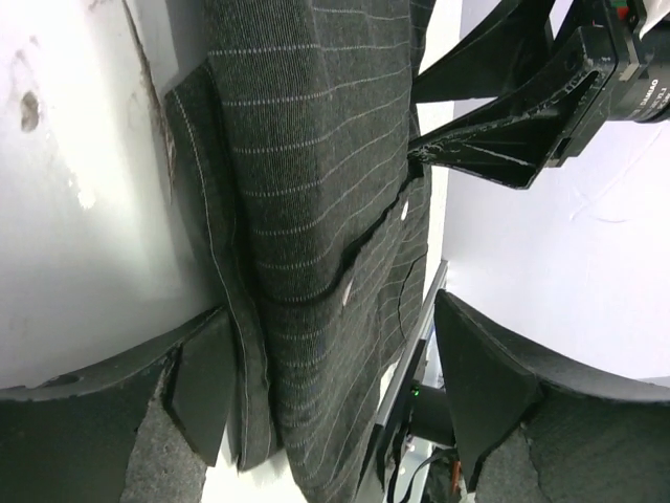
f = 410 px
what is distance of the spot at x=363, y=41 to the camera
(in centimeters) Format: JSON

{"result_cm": 15.0}

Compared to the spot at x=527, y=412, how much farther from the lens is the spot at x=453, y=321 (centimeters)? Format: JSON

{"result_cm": 4.9}

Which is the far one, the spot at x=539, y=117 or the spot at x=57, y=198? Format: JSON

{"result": "spot at x=539, y=117"}

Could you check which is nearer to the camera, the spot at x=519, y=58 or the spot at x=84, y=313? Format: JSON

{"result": "spot at x=84, y=313"}

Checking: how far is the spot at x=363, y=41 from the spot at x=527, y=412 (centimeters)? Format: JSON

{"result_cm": 13.4}

